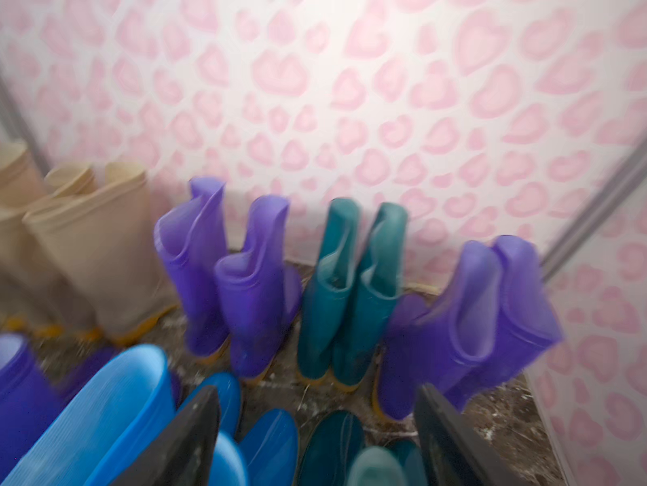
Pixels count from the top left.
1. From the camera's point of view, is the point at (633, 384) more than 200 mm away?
yep
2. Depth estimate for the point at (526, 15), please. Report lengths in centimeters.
38.7 cm
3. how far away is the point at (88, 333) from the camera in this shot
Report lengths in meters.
0.452 m
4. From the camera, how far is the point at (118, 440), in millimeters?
162 mm
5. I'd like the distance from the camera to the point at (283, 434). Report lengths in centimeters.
38.3 cm
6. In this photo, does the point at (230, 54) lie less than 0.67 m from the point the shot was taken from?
yep
